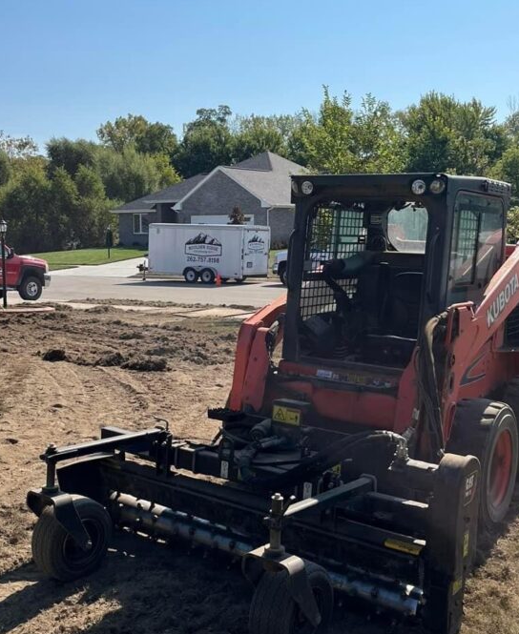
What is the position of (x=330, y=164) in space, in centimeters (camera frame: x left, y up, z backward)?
(-201, 434, -2390)

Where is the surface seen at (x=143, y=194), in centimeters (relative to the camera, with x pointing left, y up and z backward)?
(1001, 1054, -7160)

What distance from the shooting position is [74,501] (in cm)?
513

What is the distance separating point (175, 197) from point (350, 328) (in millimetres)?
50019

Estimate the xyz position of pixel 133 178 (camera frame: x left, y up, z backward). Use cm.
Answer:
(1084, 1187, -7112)

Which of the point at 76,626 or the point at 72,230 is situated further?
the point at 72,230

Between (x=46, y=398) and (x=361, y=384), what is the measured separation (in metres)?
5.46

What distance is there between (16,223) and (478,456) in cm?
6209

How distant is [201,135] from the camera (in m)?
77.1

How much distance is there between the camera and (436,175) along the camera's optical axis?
5636 mm

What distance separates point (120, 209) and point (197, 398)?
4935 centimetres

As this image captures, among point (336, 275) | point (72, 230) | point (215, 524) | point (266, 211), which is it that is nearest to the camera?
point (215, 524)

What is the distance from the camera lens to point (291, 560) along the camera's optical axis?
4.08 meters

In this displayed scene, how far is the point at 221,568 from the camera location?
5.35m

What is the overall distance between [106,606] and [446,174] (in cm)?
361

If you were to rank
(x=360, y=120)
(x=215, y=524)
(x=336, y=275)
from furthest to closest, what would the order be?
(x=360, y=120) > (x=336, y=275) > (x=215, y=524)

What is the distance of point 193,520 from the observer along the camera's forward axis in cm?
531

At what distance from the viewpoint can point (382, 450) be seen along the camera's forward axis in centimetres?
527

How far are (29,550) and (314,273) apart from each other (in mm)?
2910

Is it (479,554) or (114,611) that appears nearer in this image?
(114,611)

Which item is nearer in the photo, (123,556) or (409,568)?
(409,568)

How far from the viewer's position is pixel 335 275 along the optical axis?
6501 millimetres

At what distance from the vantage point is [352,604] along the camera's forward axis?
15.8 ft
